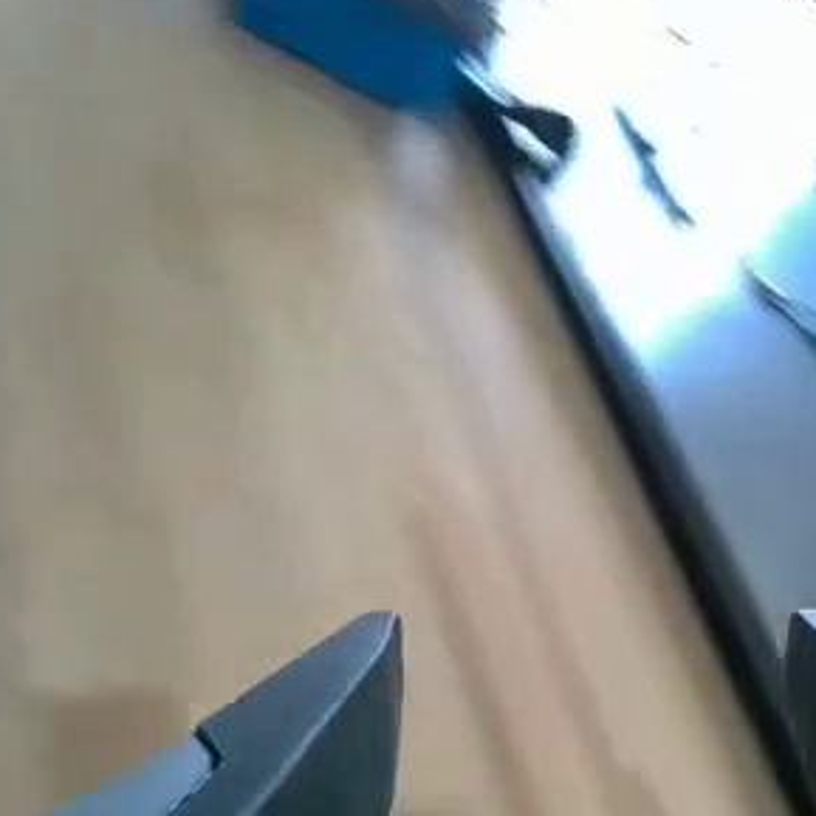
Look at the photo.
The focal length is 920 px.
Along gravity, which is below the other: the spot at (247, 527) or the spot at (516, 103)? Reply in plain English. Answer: It's the spot at (247, 527).
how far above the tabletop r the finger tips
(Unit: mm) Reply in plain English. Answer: I'd estimate 175 mm.
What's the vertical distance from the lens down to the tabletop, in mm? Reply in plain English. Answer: It's 246 mm up.
